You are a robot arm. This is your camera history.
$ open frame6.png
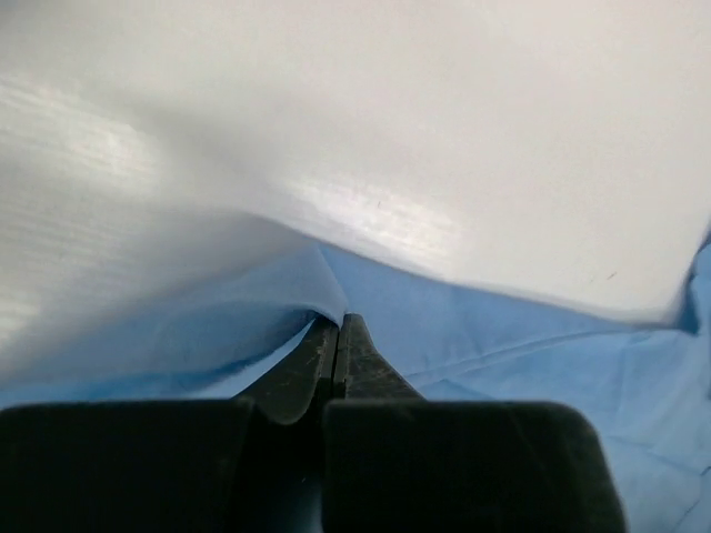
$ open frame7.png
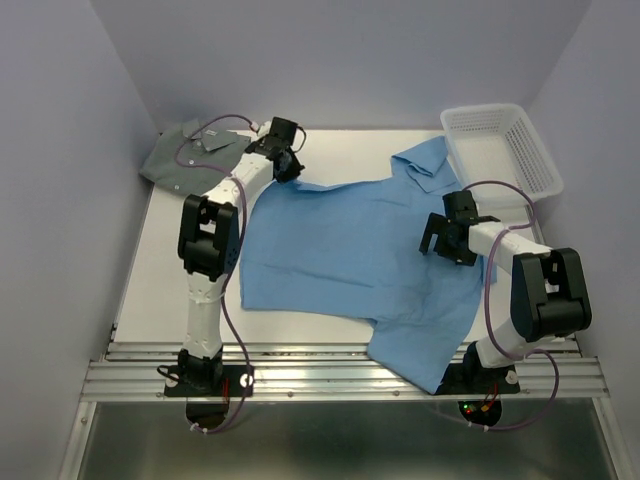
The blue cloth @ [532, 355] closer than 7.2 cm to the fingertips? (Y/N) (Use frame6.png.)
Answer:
N
